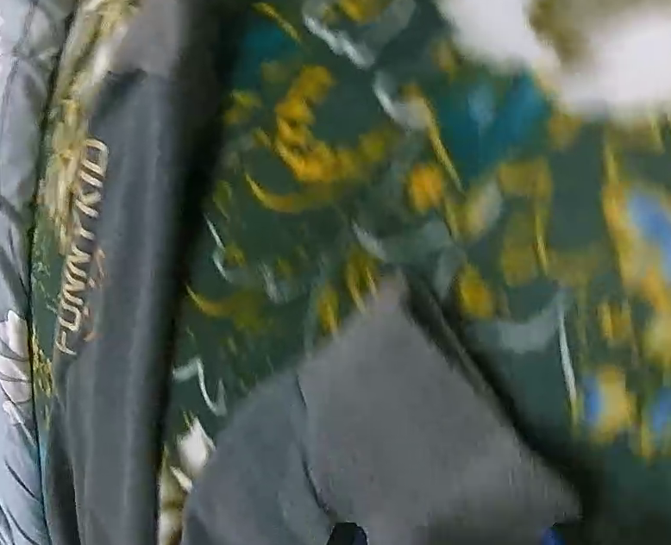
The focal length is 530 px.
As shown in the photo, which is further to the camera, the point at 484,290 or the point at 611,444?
the point at 484,290

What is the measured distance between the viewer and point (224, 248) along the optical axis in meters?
0.24

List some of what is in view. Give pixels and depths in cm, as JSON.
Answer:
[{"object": "grey printed garment", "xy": [134, 223], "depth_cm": 28.6}]

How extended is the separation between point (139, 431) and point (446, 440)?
211 millimetres

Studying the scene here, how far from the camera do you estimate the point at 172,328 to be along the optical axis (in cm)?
27.4

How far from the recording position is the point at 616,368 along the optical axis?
13.3 centimetres

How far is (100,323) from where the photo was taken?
324 mm

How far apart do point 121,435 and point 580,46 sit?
0.32 metres

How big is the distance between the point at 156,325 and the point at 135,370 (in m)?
0.03

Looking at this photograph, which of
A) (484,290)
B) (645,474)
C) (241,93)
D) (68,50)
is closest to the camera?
(645,474)

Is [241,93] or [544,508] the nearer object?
[544,508]

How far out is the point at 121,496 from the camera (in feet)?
1.04

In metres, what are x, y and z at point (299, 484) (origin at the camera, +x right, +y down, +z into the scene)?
(-0.015, 0.078, 0.188)

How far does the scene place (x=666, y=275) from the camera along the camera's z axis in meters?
0.12

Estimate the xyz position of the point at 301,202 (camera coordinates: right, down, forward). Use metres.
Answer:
(-0.014, -0.028, 0.211)

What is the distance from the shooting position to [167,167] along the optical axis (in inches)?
9.74

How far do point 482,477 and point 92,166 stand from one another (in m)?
0.30

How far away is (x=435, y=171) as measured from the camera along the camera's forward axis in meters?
0.17
